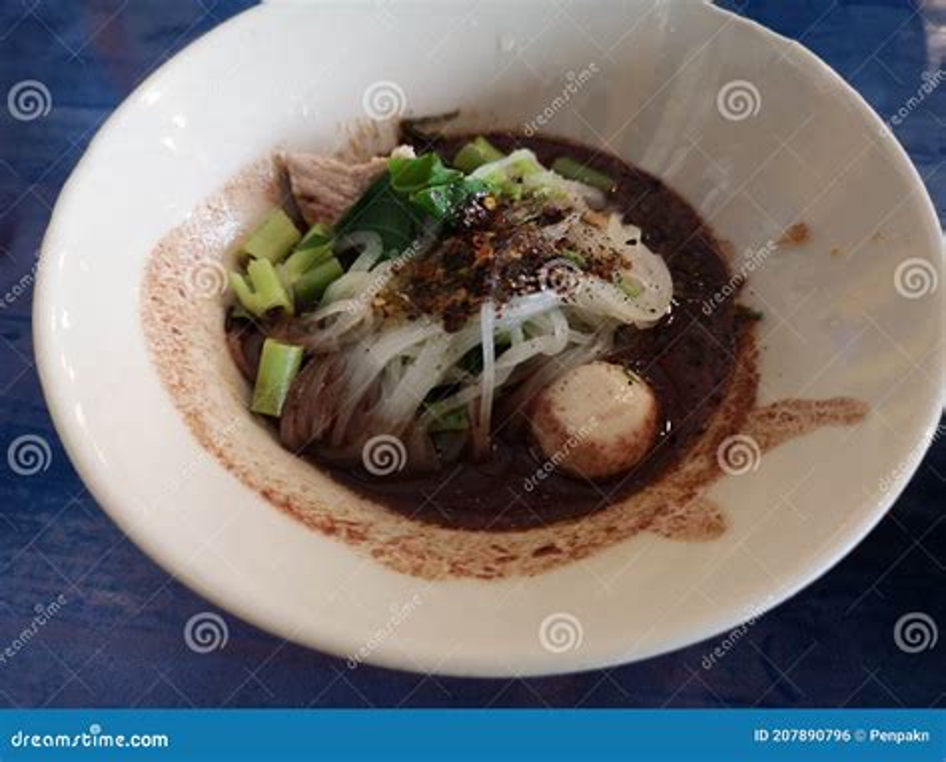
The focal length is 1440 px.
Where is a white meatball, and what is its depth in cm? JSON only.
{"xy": [595, 419], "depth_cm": 30.7}
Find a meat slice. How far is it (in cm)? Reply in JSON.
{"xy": [332, 182], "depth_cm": 34.4}
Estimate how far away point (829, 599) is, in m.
0.305
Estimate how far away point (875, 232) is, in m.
0.309
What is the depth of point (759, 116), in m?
0.340
